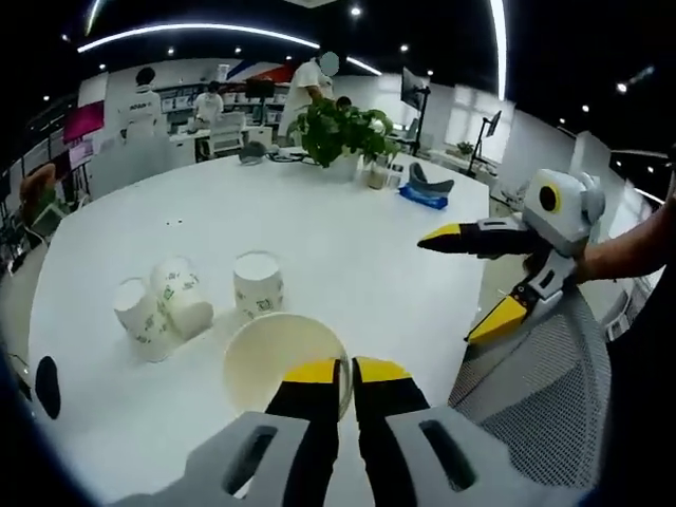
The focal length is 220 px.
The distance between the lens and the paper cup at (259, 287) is 0.212 m.
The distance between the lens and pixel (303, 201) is 0.581 m.
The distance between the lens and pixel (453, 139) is 4.450 m.
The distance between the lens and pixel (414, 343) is 0.266 m.
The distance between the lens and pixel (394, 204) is 0.664 m.
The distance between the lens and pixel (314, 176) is 0.781 m.
